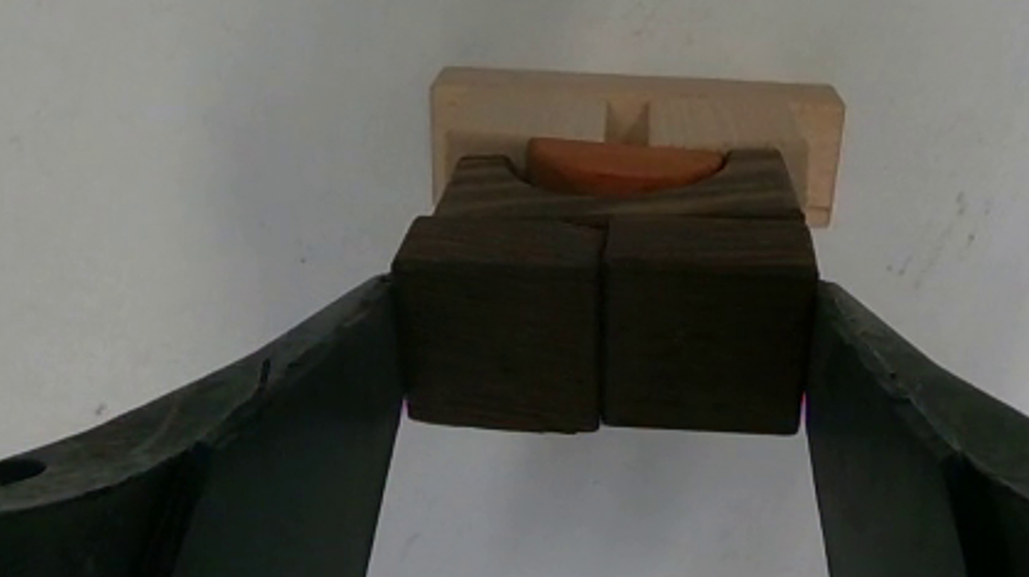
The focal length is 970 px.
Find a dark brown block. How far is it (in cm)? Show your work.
Position in the image: (708, 300)
Endpoints: (705, 428), (712, 220)
Size in the image = √((712 − 705)² + (428 − 220)²) = 208 px
Actual size ≈ 3.1 cm
Depth = focal length × actual size / size in the image = 970 × 3.1 / 208 = 14.5 cm
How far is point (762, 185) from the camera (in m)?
0.162
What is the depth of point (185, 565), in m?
0.077
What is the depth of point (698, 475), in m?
0.263
